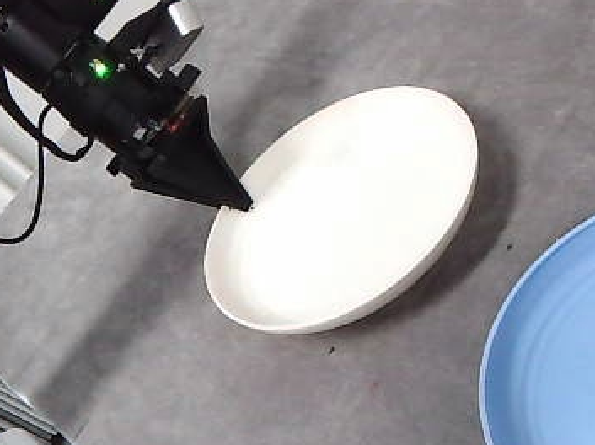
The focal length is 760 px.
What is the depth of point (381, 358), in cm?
44.6
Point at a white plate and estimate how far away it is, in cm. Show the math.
Position in the image: (363, 193)
Opposite edges: (235, 321), (454, 103)
Apparent span = sqrt((454 - 235)**2 + (321 - 103)**2) = 309 px
Physical span ~ 18.9 cm
Depth = focal length * physical span / apparent span = 760 * 18.9 / 309 = 46.5 cm
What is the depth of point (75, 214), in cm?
71.9
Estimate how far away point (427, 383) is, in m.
0.420
